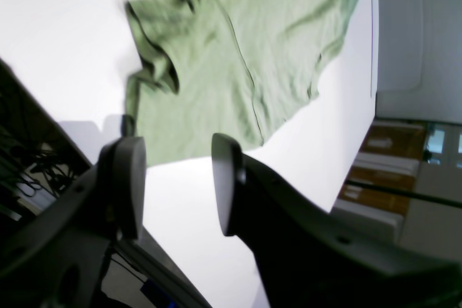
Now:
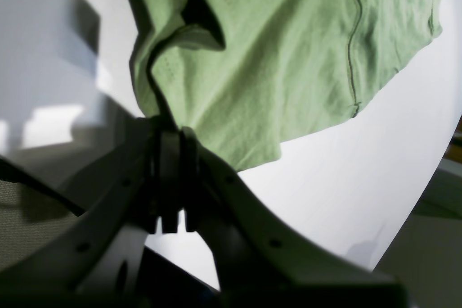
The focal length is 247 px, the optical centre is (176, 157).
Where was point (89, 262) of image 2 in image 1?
on the gripper
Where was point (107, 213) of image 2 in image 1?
on the gripper
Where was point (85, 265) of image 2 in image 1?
on the gripper
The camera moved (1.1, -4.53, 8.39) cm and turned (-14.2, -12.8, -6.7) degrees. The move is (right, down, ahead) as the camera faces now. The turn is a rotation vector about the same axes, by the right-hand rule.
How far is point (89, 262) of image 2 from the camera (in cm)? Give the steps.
In image 1: it moves with the camera, so can't triangulate
Depth ≈ 5.3 cm
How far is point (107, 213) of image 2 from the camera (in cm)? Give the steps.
In image 1: it moves with the camera, so can't triangulate
Depth ≈ 6.9 cm
